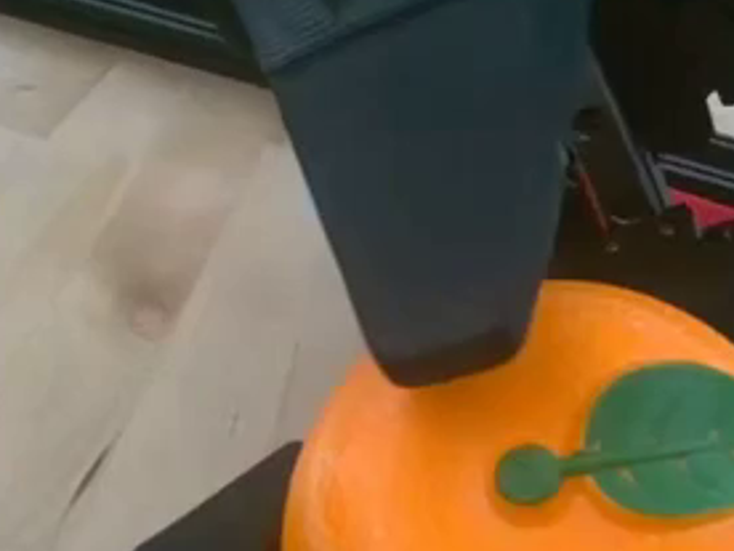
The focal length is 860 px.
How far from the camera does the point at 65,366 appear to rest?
0.315m

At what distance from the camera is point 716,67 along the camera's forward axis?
150 mm

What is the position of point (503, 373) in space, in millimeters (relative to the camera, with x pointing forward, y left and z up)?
(77, -12, -9)

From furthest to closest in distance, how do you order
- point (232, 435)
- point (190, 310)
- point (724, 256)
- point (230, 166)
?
point (230, 166) → point (190, 310) → point (232, 435) → point (724, 256)

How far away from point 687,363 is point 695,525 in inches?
0.58

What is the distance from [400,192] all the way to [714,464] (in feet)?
0.118

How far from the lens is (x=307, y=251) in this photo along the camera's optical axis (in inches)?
15.63

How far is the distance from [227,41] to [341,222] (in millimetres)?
446

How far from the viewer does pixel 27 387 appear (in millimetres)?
305

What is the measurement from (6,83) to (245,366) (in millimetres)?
222

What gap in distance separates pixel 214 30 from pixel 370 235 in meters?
0.455

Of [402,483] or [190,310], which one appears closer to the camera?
[402,483]

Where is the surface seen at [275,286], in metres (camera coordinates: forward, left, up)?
(0.374, 0.038, -0.005)

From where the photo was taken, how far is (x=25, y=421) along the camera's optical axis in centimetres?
29.3

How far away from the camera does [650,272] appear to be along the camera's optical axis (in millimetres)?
150

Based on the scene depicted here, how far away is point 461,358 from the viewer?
0.249 ft

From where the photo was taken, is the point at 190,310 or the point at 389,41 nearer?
the point at 389,41

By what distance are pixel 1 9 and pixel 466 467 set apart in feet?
1.676

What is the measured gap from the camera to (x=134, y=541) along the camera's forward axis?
10.47 inches

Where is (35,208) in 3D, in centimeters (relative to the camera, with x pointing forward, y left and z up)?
(38.2, 14.1, 2.8)

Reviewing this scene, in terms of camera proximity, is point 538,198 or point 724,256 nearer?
point 538,198

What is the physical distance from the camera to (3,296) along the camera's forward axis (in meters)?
0.337

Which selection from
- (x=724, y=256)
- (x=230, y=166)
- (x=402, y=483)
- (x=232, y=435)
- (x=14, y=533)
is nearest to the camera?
(x=402, y=483)
